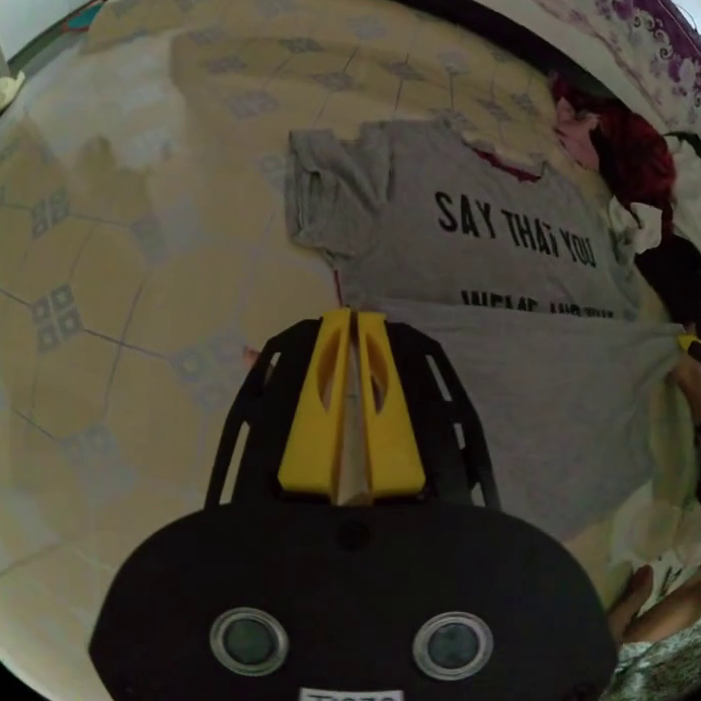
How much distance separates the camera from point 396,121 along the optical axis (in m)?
0.34

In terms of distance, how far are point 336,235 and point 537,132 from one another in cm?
59.1

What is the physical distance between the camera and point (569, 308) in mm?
323

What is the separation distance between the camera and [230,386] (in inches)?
9.51

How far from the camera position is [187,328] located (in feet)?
0.80

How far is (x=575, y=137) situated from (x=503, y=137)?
292 mm

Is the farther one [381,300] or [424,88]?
[424,88]

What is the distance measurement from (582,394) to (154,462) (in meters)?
0.49

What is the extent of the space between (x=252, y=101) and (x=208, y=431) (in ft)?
1.45

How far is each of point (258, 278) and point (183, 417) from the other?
0.484 ft

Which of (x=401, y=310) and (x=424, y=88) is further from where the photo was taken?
(x=424, y=88)

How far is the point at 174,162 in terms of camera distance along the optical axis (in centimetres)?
27.0

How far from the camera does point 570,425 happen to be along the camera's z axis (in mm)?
291

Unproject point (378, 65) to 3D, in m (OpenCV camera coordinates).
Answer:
(0.047, -0.541, 0.368)

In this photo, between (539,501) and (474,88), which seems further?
(474,88)

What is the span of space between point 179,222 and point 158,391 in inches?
7.01

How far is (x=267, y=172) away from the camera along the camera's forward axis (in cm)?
28.7

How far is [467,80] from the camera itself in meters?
0.40

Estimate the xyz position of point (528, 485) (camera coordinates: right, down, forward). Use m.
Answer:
(0.197, 0.160, 0.269)

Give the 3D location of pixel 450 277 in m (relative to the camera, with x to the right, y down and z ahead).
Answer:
(0.110, -0.079, 0.294)

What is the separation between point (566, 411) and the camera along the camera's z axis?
0.29m
